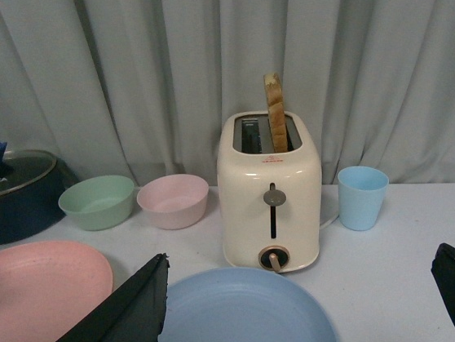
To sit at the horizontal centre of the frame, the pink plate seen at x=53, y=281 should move right.
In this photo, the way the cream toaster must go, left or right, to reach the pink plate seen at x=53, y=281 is left.
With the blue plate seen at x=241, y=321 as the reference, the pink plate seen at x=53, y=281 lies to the left in the picture.
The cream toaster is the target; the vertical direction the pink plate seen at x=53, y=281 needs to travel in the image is up.
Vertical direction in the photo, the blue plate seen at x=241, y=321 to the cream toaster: up.
